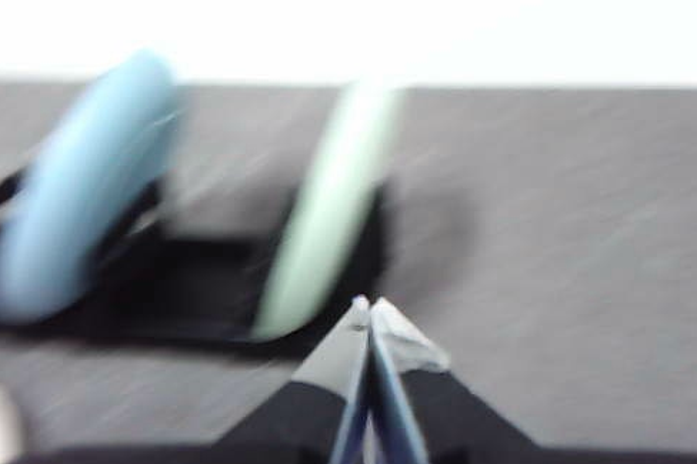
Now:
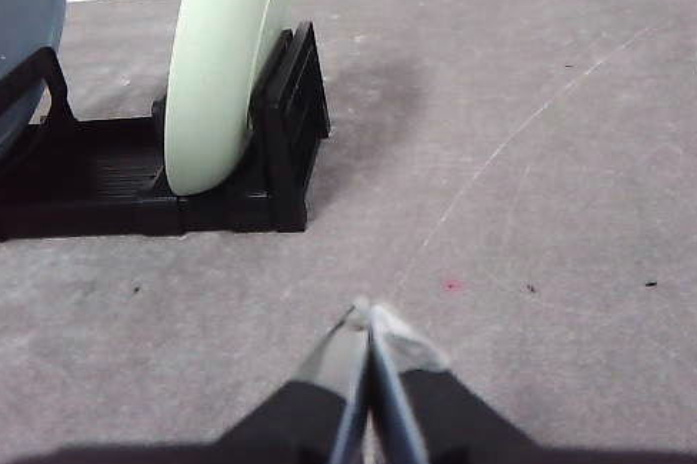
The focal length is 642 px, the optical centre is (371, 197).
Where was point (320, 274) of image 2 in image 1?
hidden
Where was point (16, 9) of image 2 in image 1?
[146, 152]
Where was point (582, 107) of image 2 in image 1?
[619, 268]
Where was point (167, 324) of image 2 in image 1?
hidden
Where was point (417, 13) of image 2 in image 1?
[475, 138]
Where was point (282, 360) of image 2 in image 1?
out of view
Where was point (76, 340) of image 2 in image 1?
hidden
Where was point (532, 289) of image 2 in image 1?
out of view
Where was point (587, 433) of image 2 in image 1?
out of view
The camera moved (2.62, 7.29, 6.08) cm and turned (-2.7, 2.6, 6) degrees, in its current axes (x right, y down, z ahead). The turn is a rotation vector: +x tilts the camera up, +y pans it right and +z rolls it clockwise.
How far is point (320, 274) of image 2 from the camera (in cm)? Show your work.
Same point in image 1: hidden, so can't triangulate
Depth ≈ 32.5 cm
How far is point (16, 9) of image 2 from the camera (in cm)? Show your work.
Same point in image 1: (146, 152)
Lens distortion: small
With the camera's turn undone = (146, 152) rotated by (2.7, -2.6, -6) degrees = (107, 146)
Disparity in y = 146 - 9 = 137 px
Pixels from centre = 146 - 197 = -51 px
Depth = (focal length · move down - pixels from centre · move ahead) / disparity = (642 · 7.29 - (-51) · 6.08) / 137 = (4680.18 - (-310.08)) / 137 = 4990.26 / 137 = 36.4 cm
